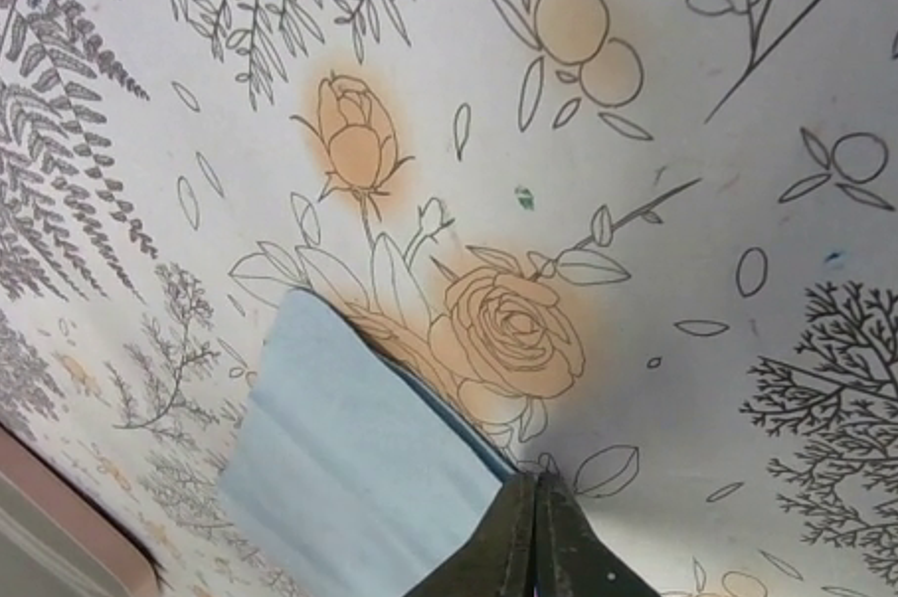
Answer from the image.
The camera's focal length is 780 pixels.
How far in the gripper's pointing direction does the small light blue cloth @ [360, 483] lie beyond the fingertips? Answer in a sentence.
The remaining forward travel before the fingers are even with the small light blue cloth @ [360, 483] is 1.0 in.
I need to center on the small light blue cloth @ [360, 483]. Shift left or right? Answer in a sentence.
To line up with the small light blue cloth @ [360, 483], the gripper must shift left.
